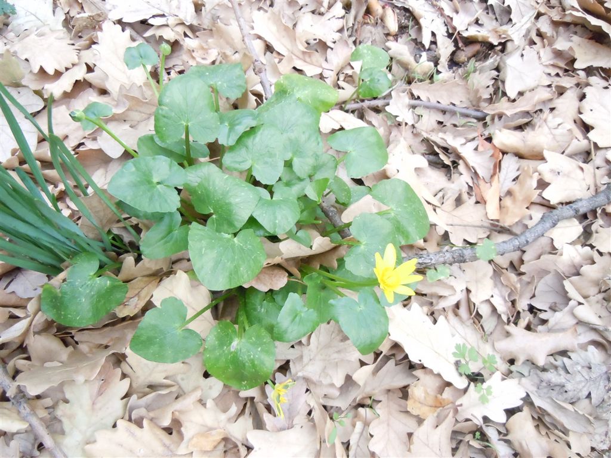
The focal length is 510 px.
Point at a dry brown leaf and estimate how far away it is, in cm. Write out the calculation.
Position in the image: (534, 344)
Edges: (496, 347), (577, 340)
Size in pixels = sqrt((577 - 496)^2 + (347 - 340)^2) = 81 px
Actual size ≈ 5.8 cm
Distance = focal length * actual size / size in pixels = 510 * 5.8 / 81 = 36.5 cm
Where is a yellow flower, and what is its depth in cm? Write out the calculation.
Position in the image: (395, 275)
Edges: (386, 245), (407, 295)
Size in pixels = sqrt((407 - 386)^2 + (295 - 245)^2) = 54 px
Actual size ≈ 2.9 cm
Distance = focal length * actual size / size in pixels = 510 * 2.9 / 54 = 27.4 cm
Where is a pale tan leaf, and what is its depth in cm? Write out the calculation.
Position in the image: (64, 371)
Edges: (19, 384), (111, 351)
Size in pixels = sqrt((111 - 19)^2 + (384 - 351)^2) = 98 px
Actual size ≈ 5.8 cm
Distance = focal length * actual size / size in pixels = 510 * 5.8 / 98 = 30.2 cm
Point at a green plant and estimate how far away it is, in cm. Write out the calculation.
Position in the image: (256, 214)
Edges: (136, 50), (363, 352)
Size in pixels = sqrt((363 - 136)^2 + (352 - 50)^2) = 378 px
Actual size ≈ 22.4 cm
Distance = focal length * actual size / size in pixels = 510 * 22.4 / 378 = 30.2 cm
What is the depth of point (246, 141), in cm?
31.5
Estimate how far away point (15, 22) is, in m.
0.389
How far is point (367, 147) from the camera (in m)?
0.341
